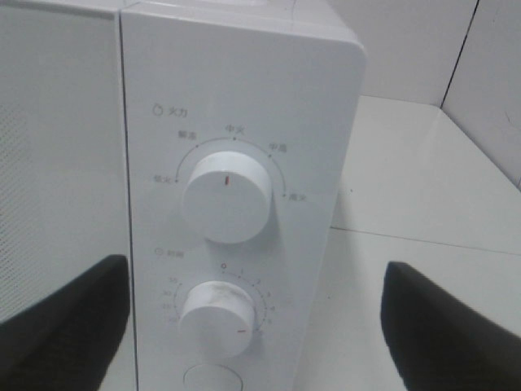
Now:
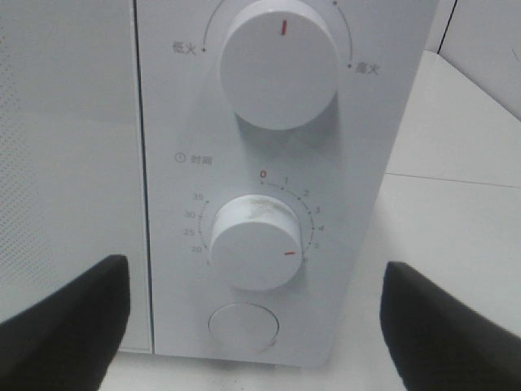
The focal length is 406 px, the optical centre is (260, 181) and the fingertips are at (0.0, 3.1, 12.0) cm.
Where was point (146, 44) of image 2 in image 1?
[134, 175]
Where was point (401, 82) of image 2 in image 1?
[325, 205]
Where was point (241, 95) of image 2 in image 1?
[199, 219]
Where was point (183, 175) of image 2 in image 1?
[161, 264]
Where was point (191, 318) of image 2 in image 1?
[169, 373]
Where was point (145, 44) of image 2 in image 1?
[134, 175]
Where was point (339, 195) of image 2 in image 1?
[285, 284]
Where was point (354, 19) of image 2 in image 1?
[285, 166]
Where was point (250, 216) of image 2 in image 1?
[210, 301]
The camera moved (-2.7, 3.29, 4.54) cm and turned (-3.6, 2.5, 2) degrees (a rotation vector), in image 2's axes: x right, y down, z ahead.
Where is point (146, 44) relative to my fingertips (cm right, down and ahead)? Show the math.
Match in image 1: (134, 175)
Lens distortion: small
With the camera's turn undone = (134, 175) rotated by (3.6, -2.5, -2) degrees = (113, 154)
Shift in y = 154 - 44 = 110 px
Pixels from centre = 154 - 181 = -27 px
Depth = (focal length * move down - pixels from centre * move ahead) / shift = (406 * 3.29 - (-27) * 4.54) / 110 = (1335.74 - (-122.58)) / 110 = 1458.32 / 110 = 13.3 cm
Right of the camera = (x - centre x) * depth / focal length = (146 - 260) * 13.3 / 406 = -3.7 cm
Down from the camera = (y - centre y) * depth / focal length = (44 - 181) * 13.3 / 406 = -4.5 cm
Offset = (right, down, depth) - fingertips = (-3.7, -4.5, 13.3) - (0.0, 3.1, 12.0) = (-3.7, -7.6, 1.3) cm
Between the fingers? no
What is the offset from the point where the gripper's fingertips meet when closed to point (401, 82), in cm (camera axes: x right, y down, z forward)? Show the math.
Match in image 1: (325, 205)
Lens distortion: small
With the camera's turn undone = (325, 205) rotated by (3.6, -2.5, -2) degrees = (307, 177)
Shift in y = 177 - 82 = 95 px
Pixels from centre = 177 - 181 = -4 px
Depth = (focal length * move down - pixels from centre * move ahead) / shift = (406 * 3.29 - (-4) * 4.54) / 95 = (1335.74 - (-18.16)) / 95 = 1353.9 / 95 = 14.3 cm
Right of the camera = (x - centre x) * depth / focal length = (401 - 260) * 14.3 / 406 = 5.0 cm
Down from the camera = (y - centre y) * depth / focal length = (82 - 181) * 14.3 / 406 = -3.5 cm
Offset = (right, down, depth) - fingertips = (5.0, -3.5, 14.3) - (0.0, 3.1, 12.0) = (5.0, -6.6, 2.3) cm
Between the fingers? no
